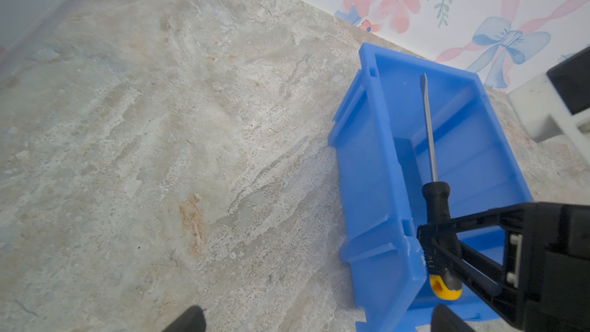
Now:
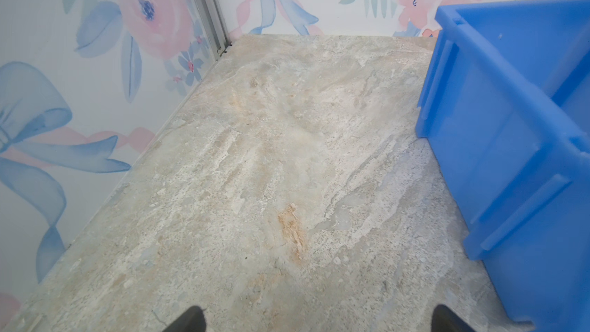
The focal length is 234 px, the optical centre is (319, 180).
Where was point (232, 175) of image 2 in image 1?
[128, 149]
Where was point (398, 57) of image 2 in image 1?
[334, 45]
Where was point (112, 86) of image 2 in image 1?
out of view
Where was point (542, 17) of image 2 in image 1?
[436, 79]
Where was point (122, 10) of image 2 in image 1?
out of view
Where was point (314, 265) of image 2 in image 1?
[210, 258]
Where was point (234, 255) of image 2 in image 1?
[124, 244]
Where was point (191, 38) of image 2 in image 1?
out of view
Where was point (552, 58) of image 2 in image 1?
[437, 108]
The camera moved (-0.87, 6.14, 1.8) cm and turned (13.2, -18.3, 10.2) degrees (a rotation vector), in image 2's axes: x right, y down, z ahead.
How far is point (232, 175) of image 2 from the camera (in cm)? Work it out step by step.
In image 1: (128, 149)
Lens distortion: small
With the camera's turn undone = (128, 149) rotated by (-13.2, 18.3, -10.2) degrees = (231, 227)
Parallax in y = 227 - 175 = 52 px
Pixels from centre = 227 - 180 = 47 px
Depth = (focal length * move down - pixels from centre * move ahead) / parallax = (234 * 6.14 - 47 * 1.8) / 52 = (1436.76 - 84.6) / 52 = 1352.16 / 52 = 26.0 cm
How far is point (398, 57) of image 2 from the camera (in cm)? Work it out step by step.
In image 1: (334, 45)
Lens distortion: small, but non-square pixels can throw off triangulation
Estimated depth ≈ 39.0 cm
